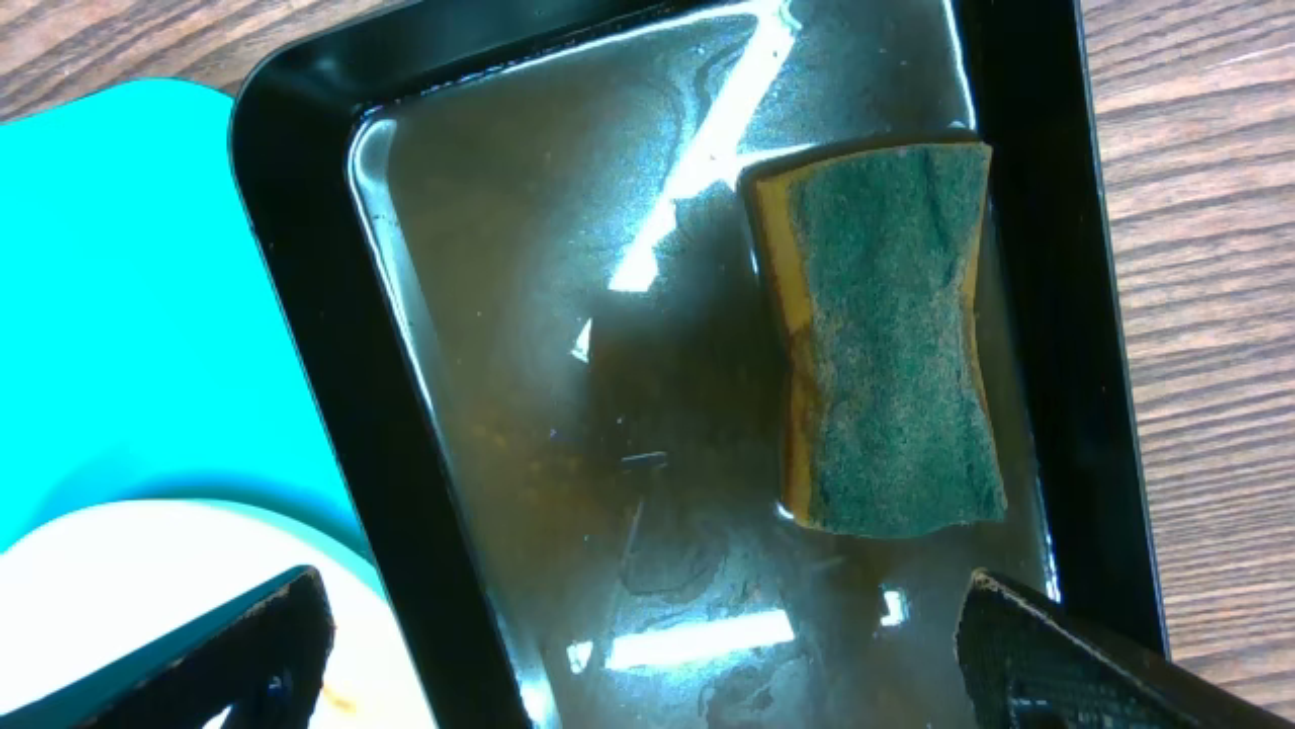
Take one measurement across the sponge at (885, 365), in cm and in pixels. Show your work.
Real span ≈ 10.4 cm
Edges: (861, 138), (904, 537)
Span in pixels = sqrt((904 - 861)^2 + (537 - 138)^2) = 401 px
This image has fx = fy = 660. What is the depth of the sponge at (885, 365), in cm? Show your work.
Distance from the camera = focal length * real span / span in pixels = 660 * 10.4 / 401 = 17.1 cm
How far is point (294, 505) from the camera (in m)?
0.219
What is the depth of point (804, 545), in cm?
20.0
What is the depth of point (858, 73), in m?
0.171
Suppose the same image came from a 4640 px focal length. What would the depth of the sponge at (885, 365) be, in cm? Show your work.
Distance from the camera = focal length * real span / span in pixels = 4640 * 10.4 / 401 = 120.3 cm
